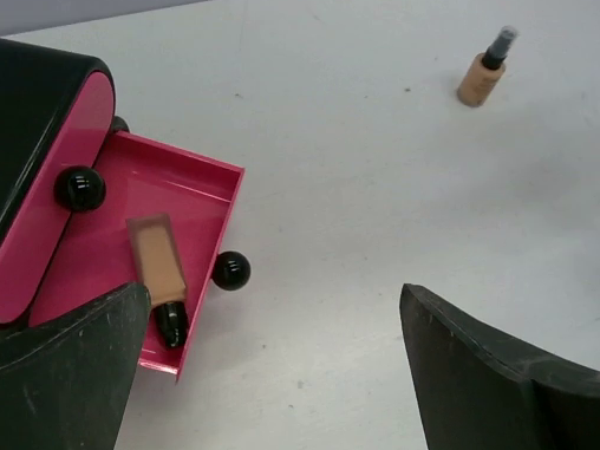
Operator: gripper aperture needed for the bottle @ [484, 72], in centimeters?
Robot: Around 3.6 centimeters.
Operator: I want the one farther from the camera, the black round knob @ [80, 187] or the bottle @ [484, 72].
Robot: The bottle.
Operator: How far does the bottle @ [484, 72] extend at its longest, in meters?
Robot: Around 0.095 meters.
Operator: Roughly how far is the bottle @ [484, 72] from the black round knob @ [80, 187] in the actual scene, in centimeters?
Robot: Around 44.9 centimeters.
